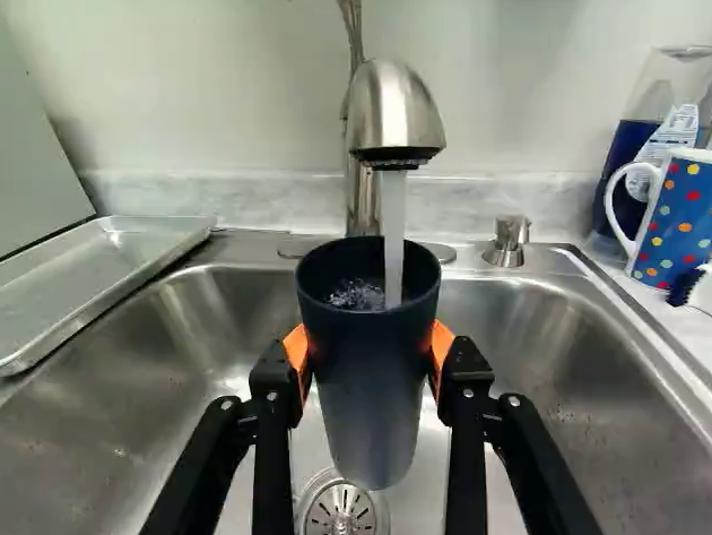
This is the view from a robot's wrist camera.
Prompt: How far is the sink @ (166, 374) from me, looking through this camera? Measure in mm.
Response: 363

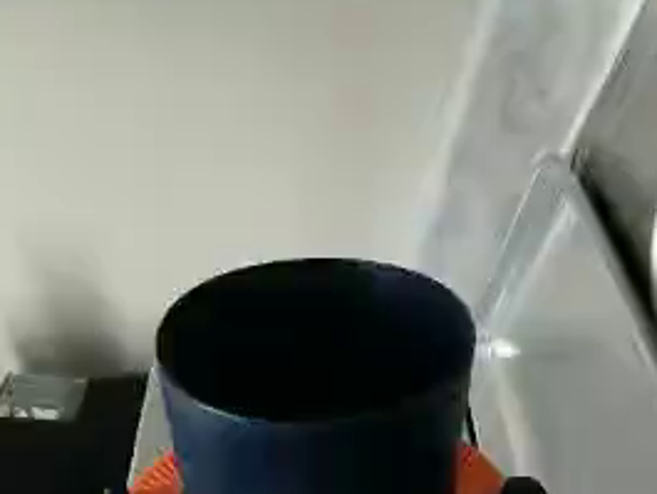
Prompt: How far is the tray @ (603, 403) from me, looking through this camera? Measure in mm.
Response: 380

